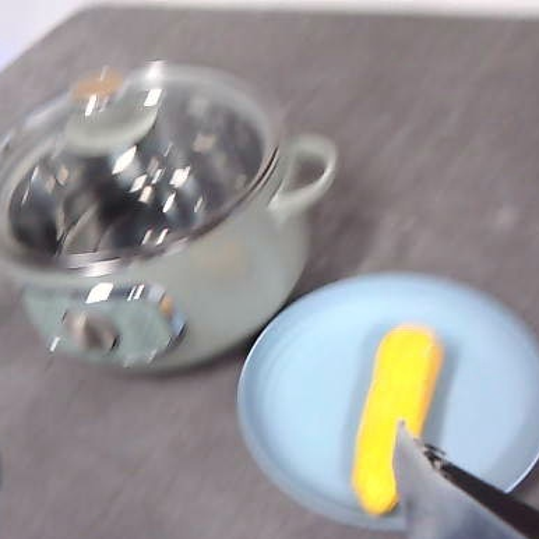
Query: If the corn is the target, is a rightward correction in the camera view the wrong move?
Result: no
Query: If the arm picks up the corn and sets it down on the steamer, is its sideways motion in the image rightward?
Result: no
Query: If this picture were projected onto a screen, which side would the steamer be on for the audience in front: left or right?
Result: left
